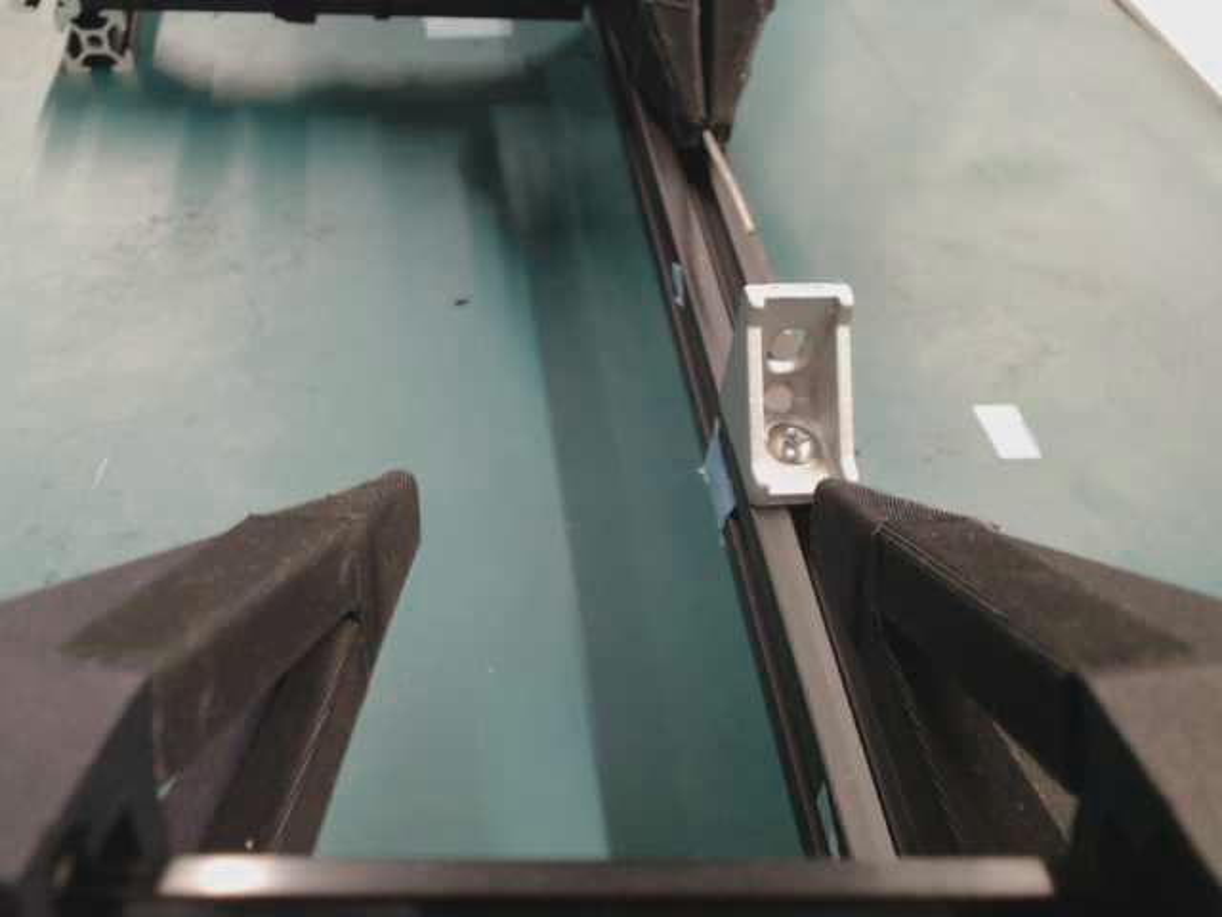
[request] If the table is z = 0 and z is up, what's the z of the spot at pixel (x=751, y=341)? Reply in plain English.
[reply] The spot at pixel (x=751, y=341) is 5.8cm above the table.
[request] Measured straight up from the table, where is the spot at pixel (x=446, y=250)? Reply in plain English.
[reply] Measured up from the table, the spot at pixel (x=446, y=250) is at 0.0cm.
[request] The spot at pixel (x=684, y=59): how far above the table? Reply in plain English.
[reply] The spot at pixel (x=684, y=59) is 5.9cm above the table.
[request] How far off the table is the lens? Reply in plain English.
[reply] The camera is 19.2cm above the table.
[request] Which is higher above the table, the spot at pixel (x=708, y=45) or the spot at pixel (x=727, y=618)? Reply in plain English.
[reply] The one that's higher is the spot at pixel (x=708, y=45).
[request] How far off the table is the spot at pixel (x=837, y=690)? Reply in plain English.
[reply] Relative to the table, the height of the spot at pixel (x=837, y=690) is 3.5cm.
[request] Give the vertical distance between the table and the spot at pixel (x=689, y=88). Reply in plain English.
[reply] Relative to the table, the height of the spot at pixel (x=689, y=88) is 5.4cm.
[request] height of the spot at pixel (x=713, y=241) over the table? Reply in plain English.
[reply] Measured up from the table, the spot at pixel (x=713, y=241) is at 3.7cm.
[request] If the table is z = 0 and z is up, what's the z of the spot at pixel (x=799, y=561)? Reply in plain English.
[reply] Measured up from the table, the spot at pixel (x=799, y=561) is at 3.6cm.
